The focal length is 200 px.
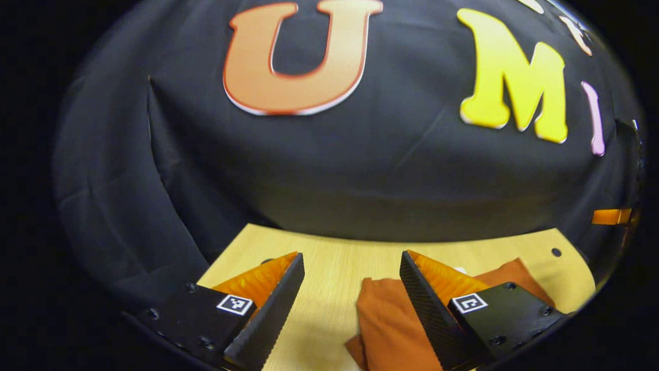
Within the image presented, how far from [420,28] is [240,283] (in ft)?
1.215

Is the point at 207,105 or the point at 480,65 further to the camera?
the point at 207,105

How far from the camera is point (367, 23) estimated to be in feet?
0.614

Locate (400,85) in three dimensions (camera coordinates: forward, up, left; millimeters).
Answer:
(227, 154, -93)

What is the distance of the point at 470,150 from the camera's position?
9.79 inches

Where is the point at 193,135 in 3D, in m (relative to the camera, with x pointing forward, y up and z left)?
(0.326, 0.107, 0.280)

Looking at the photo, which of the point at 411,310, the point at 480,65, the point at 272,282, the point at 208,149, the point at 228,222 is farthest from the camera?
the point at 228,222

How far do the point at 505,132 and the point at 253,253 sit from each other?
0.554 m

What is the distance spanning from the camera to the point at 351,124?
267mm

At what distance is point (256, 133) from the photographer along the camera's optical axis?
298mm

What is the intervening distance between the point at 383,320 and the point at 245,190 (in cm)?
36.9

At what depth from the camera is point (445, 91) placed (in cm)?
21.6

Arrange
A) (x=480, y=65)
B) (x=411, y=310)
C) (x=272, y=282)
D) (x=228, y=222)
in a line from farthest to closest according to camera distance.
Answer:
(x=228, y=222) → (x=411, y=310) → (x=480, y=65) → (x=272, y=282)

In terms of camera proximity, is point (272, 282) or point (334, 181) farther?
point (334, 181)

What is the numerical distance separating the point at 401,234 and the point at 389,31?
1.375 ft

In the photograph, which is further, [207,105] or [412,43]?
[207,105]

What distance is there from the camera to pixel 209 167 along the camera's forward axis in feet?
1.212

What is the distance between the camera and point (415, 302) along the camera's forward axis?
9.4 cm

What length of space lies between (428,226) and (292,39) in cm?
44.6

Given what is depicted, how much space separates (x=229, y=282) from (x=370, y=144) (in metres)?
0.254

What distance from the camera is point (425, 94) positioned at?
0.739ft

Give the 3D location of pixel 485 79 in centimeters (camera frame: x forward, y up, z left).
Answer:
(18.6, 17.9, -22.6)

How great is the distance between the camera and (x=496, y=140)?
0.749ft
